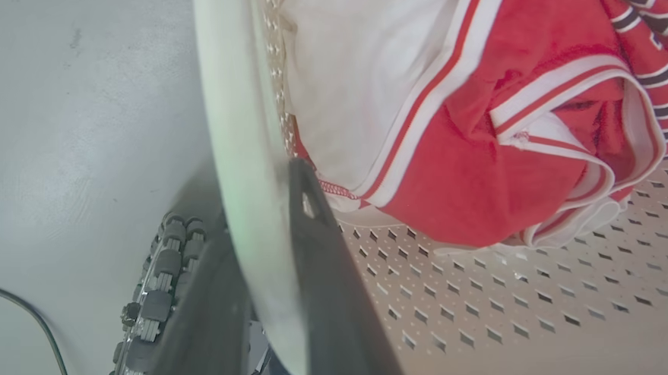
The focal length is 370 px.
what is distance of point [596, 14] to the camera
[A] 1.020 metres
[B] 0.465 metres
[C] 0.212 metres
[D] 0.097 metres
C

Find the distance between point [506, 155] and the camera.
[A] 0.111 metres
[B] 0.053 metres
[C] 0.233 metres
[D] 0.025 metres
C

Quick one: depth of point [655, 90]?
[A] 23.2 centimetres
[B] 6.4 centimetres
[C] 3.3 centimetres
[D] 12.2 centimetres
A

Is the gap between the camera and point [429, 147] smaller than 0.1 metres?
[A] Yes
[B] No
B

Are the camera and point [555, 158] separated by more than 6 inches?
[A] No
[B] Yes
B

